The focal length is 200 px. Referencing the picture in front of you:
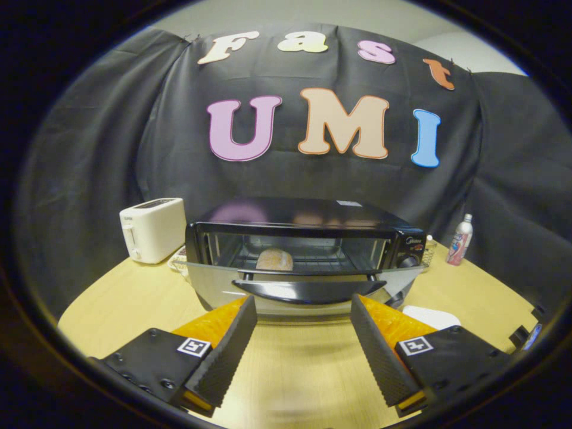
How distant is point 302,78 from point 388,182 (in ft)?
1.99

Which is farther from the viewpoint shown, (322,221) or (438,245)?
(438,245)

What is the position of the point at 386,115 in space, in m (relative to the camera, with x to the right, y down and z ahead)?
(0.389, -0.467, 0.617)

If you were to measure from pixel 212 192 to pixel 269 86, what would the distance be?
0.54 metres

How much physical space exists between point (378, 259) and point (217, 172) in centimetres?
66.3

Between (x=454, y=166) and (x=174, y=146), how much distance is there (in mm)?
1249

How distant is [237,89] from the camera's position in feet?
2.04

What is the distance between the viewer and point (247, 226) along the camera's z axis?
8.69 inches

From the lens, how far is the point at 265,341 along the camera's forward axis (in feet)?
0.80

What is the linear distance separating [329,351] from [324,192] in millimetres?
611

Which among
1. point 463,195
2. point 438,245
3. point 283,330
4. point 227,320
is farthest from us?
point 463,195

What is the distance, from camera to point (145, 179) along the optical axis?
0.73m

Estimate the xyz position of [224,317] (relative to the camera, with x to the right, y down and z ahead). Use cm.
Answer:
(-4.2, 7.4, 10.4)

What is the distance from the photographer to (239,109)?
64.5 cm

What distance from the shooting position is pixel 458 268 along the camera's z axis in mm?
413

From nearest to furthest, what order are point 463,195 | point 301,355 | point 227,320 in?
point 227,320, point 301,355, point 463,195

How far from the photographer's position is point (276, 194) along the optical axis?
73.3 centimetres

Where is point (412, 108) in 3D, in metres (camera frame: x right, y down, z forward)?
(0.525, -0.541, 0.591)

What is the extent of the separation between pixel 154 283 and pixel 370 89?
3.417 feet

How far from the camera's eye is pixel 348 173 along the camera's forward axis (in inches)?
27.51

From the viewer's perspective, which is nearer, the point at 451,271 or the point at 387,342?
the point at 387,342

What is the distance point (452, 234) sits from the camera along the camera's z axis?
0.73m
